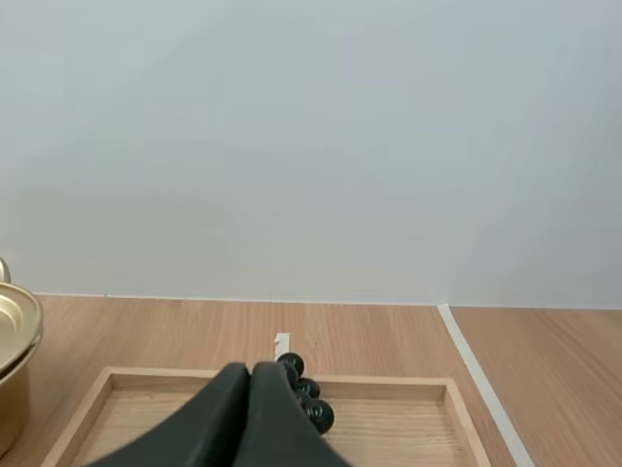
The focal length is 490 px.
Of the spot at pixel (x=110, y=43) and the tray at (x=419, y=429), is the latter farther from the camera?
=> No.
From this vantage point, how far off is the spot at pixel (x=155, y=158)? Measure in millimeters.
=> About 452 mm.
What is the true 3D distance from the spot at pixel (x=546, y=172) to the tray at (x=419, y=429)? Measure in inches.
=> About 10.8 in.
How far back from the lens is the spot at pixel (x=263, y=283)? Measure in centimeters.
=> About 50.1 cm.
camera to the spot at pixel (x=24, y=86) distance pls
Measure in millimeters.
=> About 426 mm.
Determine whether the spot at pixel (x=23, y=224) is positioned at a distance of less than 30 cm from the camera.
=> No.
